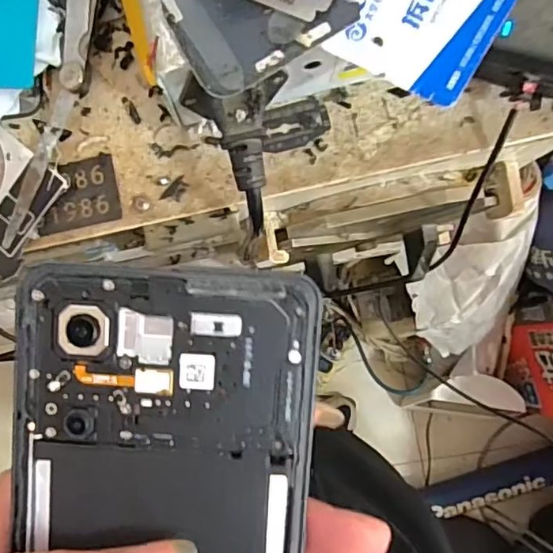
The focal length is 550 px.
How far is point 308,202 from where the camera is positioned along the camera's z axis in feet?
1.150

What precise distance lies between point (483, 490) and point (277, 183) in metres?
1.154

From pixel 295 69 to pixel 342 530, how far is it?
193mm

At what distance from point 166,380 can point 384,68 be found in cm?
14.3

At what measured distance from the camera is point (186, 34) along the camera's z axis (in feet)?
0.689

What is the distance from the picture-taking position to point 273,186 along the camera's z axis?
11.32 inches

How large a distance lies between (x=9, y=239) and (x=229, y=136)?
0.444 feet

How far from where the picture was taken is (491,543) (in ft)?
3.971

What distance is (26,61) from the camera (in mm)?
279

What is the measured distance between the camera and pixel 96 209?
286 mm

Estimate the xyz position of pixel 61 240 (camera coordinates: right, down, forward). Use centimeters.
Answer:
(-11.9, -1.9, 28.4)

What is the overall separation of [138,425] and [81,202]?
18.6cm

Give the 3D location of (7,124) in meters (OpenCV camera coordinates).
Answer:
(-0.149, -0.082, 0.286)

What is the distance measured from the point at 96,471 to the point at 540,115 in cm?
26.3

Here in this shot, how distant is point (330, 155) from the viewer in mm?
290

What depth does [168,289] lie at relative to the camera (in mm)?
133

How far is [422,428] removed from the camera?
51.14 inches

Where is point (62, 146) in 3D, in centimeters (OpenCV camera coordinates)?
(-11.8, -6.8, 28.5)
